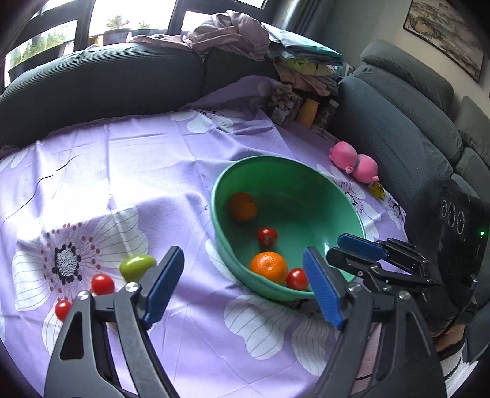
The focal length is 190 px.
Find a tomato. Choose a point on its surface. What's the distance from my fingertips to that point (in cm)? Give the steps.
Where the fingertips would meet: at (245, 249), depth ≈ 13.1 cm
Tomato: at (266, 235), depth ≈ 24.1 cm
Ahead = object depth − fingertip depth = 24.1 − 13.1 = 11.0 cm
Right of the fingertips ≈ 2.7 cm
Down from the fingertips ≈ 1.1 cm
Total distance = √(ahead² + right² + down²) = √(11.0² + 2.7² + 1.1²) = 11.4 cm
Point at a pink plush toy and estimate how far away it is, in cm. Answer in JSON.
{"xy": [363, 167], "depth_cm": 48.6}
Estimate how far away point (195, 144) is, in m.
0.360
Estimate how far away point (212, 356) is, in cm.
13.5
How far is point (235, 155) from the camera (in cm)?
35.0
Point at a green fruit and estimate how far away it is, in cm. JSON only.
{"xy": [135, 265], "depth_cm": 16.0}
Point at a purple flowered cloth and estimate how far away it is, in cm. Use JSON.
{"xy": [133, 188], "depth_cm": 23.0}
